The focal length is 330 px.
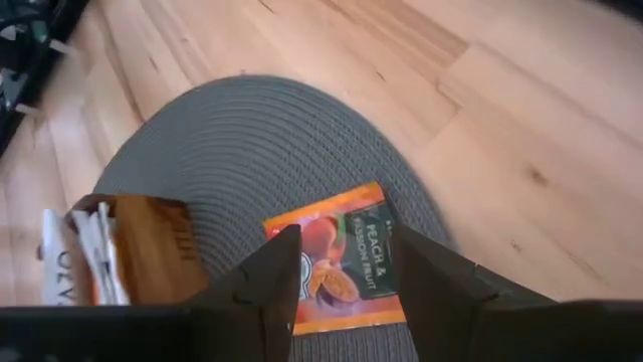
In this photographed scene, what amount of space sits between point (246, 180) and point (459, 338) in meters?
0.168

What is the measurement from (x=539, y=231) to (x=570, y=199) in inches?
0.65

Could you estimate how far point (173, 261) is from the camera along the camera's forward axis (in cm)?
19.7

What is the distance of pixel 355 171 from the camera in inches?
6.78

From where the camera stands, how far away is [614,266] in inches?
4.51

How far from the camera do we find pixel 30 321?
0.112 feet

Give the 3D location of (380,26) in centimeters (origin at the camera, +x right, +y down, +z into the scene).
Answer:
(3.4, -8.7, 18.1)

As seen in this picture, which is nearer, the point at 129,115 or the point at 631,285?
the point at 631,285

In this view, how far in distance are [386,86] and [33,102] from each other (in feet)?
1.686

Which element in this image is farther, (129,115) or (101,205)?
(129,115)

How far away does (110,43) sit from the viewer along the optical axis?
1.181 feet

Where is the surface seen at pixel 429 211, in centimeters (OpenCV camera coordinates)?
(5.0, 1.3, 14.8)

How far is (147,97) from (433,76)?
10.10 inches

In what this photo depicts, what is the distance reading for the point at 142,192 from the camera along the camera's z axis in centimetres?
27.4

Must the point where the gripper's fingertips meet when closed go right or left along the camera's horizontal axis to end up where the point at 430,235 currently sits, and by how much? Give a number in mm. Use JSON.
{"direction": "right", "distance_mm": 40}

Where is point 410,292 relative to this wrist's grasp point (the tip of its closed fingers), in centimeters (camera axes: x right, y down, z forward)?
(1.5, 1.2, -1.9)

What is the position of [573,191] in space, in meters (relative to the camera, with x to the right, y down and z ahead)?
(0.098, 0.003, 0.124)

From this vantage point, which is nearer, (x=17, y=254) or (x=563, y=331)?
(x=563, y=331)

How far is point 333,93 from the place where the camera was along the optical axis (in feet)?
0.621

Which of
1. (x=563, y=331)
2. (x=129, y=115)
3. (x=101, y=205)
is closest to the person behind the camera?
(x=563, y=331)

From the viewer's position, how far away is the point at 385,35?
0.178 meters

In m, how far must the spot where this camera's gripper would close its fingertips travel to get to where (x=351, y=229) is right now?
0.057

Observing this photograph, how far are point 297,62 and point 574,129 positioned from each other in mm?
151

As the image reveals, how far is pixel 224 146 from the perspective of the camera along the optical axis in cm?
22.9

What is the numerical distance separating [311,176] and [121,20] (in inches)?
12.73

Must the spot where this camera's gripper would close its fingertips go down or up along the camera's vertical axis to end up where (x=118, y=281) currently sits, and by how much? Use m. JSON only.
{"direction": "down", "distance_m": 0.030}

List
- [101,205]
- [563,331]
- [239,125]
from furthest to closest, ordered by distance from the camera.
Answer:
[239,125] → [101,205] → [563,331]
